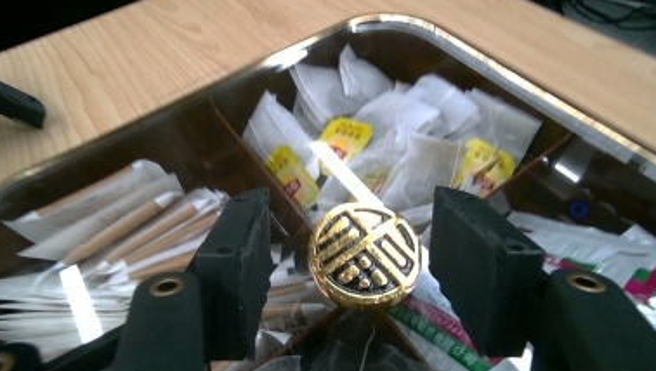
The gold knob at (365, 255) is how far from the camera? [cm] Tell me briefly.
The distance from the camera to the gold knob at (365, 255) is 12.5 cm.
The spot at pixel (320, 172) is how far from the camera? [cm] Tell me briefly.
The distance from the camera to the spot at pixel (320, 172) is 17.9 cm.
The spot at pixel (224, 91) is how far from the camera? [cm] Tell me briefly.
The distance from the camera to the spot at pixel (224, 91) is 19.2 cm.
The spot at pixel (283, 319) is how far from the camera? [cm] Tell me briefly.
The distance from the camera to the spot at pixel (283, 319) is 12.8 cm.
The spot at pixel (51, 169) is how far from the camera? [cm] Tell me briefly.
The distance from the camera to the spot at pixel (51, 169) is 16.2 cm.
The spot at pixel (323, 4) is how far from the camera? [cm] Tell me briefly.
The distance from the camera to the spot at pixel (323, 4) is 34.9 cm.
